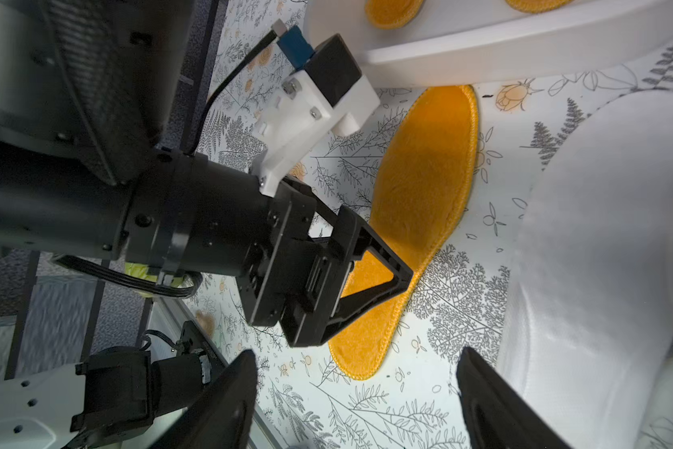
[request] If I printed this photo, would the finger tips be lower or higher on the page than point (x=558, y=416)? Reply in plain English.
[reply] In the photo, the finger tips appear higher than point (x=558, y=416).
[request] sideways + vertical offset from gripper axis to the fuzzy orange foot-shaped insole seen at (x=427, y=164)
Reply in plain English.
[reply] To line the gripper up with the fuzzy orange foot-shaped insole seen at (x=427, y=164) in its own frame, it should move 5.5 cm right and 2.4 cm up.
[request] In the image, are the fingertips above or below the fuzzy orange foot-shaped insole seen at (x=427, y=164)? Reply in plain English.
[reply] In the image, the fingertips are below the fuzzy orange foot-shaped insole seen at (x=427, y=164).
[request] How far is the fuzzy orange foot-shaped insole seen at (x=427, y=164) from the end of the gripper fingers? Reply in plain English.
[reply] The distance from the fingertips to the fuzzy orange foot-shaped insole seen at (x=427, y=164) is 15.1 cm.
